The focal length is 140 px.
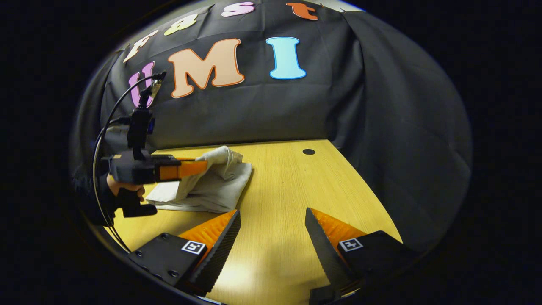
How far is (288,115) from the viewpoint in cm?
58.5

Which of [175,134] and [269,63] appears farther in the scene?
[175,134]

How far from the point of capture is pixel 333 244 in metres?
0.072

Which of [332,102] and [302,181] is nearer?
[302,181]

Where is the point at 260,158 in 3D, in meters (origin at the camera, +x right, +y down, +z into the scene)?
(-0.044, 0.013, 0.543)

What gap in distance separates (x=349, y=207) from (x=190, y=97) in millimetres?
803

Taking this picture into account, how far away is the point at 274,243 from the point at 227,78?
0.689 metres

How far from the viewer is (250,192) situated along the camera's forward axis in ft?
1.226

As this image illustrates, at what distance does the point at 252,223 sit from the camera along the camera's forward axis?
0.273 metres

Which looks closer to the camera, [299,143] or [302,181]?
[302,181]

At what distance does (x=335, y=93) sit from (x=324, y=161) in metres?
0.358

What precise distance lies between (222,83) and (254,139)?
35.0cm

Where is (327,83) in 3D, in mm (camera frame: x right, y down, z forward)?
(248, -368, 489)

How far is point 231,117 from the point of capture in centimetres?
60.0

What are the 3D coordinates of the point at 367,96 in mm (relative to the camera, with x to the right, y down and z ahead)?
(483, -338, 496)

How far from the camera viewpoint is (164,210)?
0.928 feet

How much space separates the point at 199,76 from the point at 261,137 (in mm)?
474

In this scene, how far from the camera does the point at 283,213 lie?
0.968ft

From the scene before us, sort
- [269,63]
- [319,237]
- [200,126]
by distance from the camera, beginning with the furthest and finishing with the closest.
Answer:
[200,126] > [269,63] > [319,237]

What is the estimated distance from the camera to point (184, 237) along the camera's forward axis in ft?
0.247

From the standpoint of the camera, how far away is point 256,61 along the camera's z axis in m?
0.456

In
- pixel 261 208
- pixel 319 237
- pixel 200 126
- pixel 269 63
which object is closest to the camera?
pixel 319 237

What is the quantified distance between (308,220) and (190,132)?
741mm
